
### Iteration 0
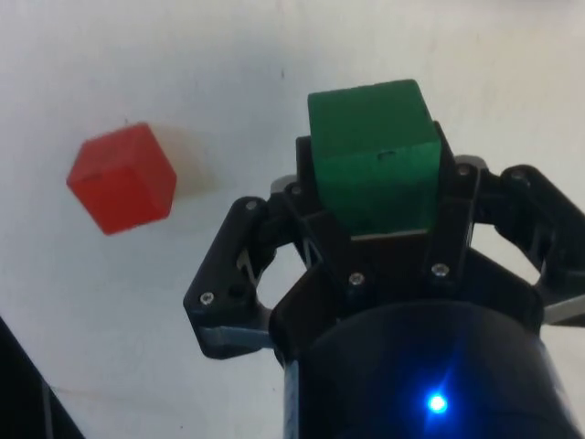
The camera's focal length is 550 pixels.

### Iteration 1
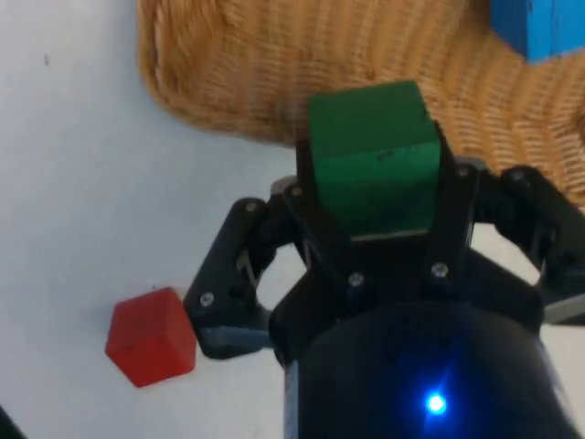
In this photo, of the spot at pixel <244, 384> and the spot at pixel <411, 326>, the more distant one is the spot at pixel <244, 384>.
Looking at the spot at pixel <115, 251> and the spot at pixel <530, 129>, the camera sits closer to the spot at pixel <530, 129>.
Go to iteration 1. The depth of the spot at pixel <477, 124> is 13.5 in.

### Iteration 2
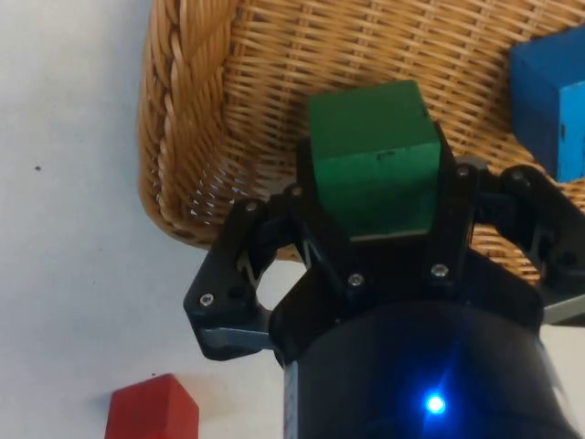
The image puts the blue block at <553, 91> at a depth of 9.3 in.
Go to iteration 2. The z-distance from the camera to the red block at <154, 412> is 15.5 in.
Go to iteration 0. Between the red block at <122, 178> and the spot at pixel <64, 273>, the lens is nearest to the red block at <122, 178>.
